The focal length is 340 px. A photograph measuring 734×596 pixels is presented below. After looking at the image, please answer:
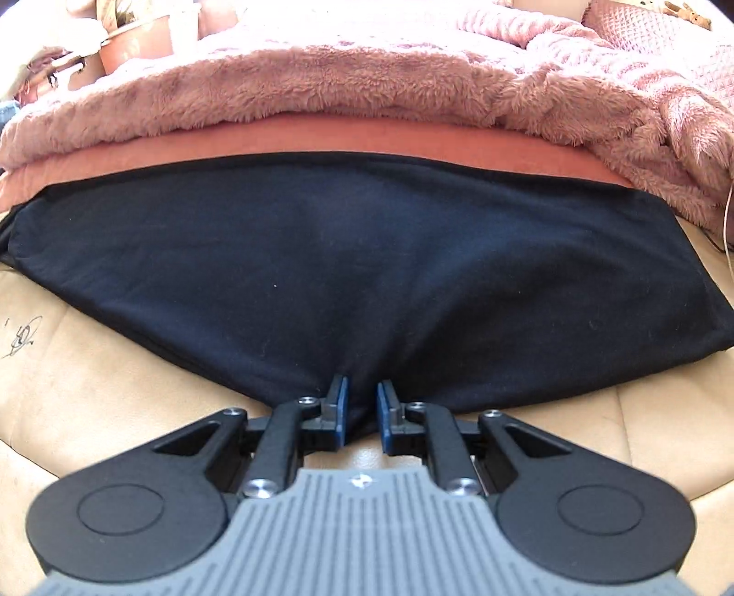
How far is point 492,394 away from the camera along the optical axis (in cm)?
14.5

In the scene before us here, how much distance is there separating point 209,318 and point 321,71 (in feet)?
1.101

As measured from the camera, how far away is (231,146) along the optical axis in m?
0.365

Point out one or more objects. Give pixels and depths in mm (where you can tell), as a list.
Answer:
- orange-pink sheet [367,137]: 352 mm
- fluffy pink blanket [320,87]: 342 mm
- black pants [367,256]
- white cable [727,215]
- cream leather cushion [92,390]

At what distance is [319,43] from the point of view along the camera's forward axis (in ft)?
1.097

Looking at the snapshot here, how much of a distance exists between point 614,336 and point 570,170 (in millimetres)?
250

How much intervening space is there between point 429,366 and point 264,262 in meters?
0.108

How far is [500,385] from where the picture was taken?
147 mm

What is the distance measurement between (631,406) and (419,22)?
1871 millimetres

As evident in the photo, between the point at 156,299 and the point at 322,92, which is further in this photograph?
the point at 322,92

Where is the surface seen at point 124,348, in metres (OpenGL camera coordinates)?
(-0.150, -0.026, -0.175)

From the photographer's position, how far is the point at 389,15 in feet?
4.543

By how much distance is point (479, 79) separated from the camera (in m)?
0.329

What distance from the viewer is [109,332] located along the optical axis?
0.178 m

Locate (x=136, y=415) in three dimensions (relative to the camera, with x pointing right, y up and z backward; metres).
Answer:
(-0.126, -0.060, -0.152)

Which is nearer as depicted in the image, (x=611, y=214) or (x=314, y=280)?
(x=314, y=280)

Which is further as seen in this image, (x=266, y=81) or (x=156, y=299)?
(x=266, y=81)

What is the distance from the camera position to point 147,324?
6.52 inches
